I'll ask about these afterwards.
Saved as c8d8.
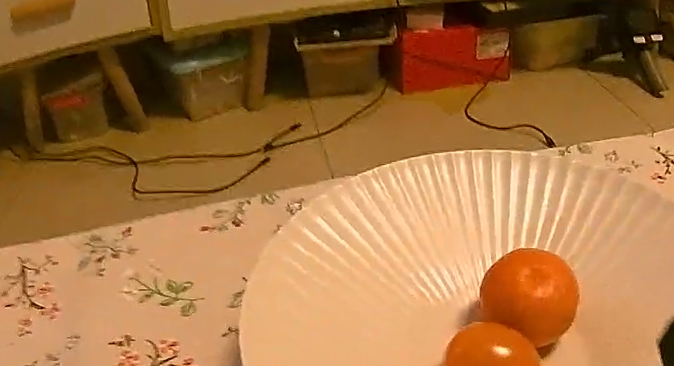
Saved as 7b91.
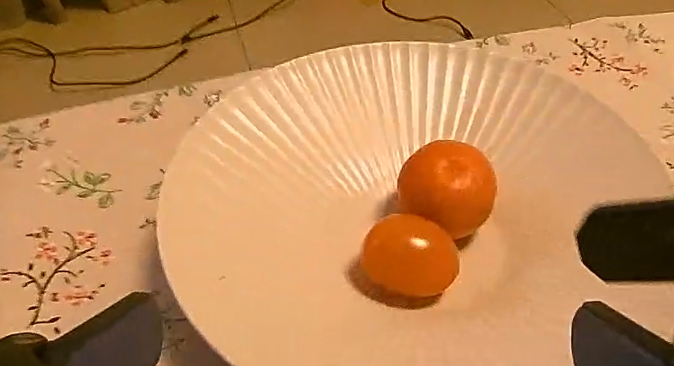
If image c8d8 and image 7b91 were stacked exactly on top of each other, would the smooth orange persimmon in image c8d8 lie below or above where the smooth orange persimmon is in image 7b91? below
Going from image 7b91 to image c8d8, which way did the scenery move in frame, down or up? down
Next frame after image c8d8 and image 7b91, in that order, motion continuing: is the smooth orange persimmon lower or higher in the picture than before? higher
